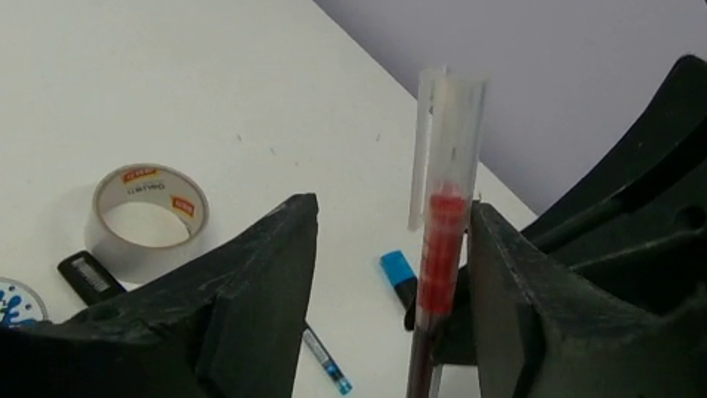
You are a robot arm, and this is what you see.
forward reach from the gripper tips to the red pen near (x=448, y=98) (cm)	0.8
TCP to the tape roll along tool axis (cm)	19.8
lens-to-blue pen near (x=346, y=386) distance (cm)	46.3
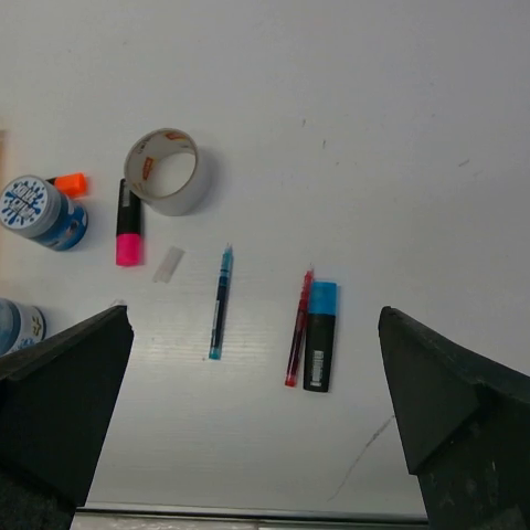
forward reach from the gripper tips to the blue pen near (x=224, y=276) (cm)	19.8
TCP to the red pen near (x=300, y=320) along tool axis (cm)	15.1
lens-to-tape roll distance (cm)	48.7
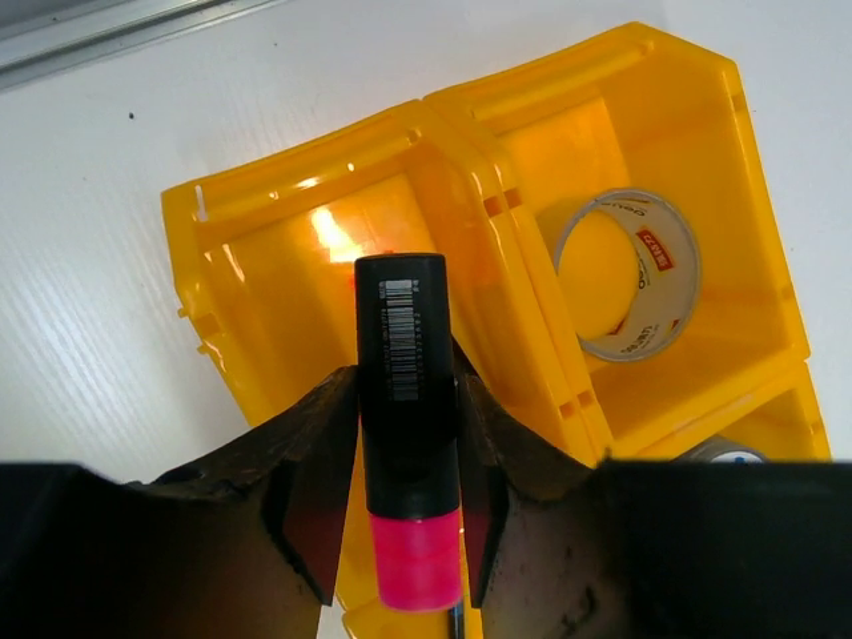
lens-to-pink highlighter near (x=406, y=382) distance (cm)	14.0
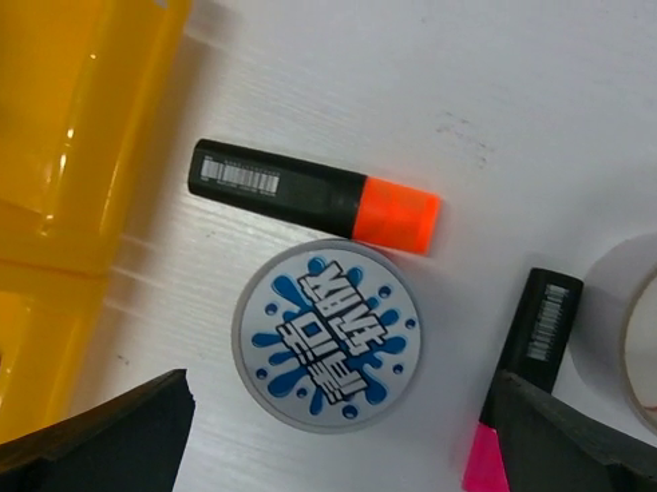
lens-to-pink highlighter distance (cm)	22.5
